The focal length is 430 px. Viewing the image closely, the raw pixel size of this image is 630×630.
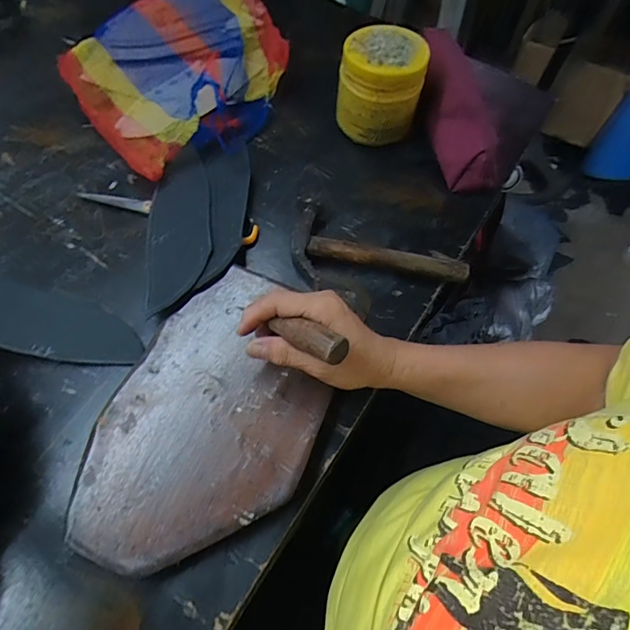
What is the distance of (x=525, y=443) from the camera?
27.1 cm

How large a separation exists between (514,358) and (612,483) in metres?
0.161

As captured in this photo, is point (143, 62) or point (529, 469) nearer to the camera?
point (529, 469)

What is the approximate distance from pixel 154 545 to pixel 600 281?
1367 millimetres

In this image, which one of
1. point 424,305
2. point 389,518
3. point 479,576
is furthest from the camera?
point 424,305

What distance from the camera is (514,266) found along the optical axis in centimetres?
108.4

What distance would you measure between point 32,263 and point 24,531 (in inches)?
10.37

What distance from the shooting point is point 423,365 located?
0.364 metres

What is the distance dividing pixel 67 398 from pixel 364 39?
0.483 metres

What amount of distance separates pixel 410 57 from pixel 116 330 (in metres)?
0.419

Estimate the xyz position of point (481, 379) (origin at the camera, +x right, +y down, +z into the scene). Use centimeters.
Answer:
(14.0, 5.4, 35.9)

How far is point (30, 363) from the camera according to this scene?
16.04 inches

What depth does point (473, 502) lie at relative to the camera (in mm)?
285

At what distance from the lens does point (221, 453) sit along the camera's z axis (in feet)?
1.160

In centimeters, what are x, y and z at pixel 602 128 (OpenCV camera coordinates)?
(84.7, -54.7, 126.4)

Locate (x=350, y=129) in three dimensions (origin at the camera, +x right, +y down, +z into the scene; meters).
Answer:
(0.043, -0.227, 0.531)

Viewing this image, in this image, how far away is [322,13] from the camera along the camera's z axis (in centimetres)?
68.7

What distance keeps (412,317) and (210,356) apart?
204mm

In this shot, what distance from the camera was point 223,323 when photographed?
41.0 cm

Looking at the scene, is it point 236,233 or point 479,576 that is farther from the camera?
point 236,233

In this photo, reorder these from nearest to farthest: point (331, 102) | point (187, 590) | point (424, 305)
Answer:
point (187, 590) → point (424, 305) → point (331, 102)

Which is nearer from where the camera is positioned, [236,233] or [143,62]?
[236,233]

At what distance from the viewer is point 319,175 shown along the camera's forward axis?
52.5 cm
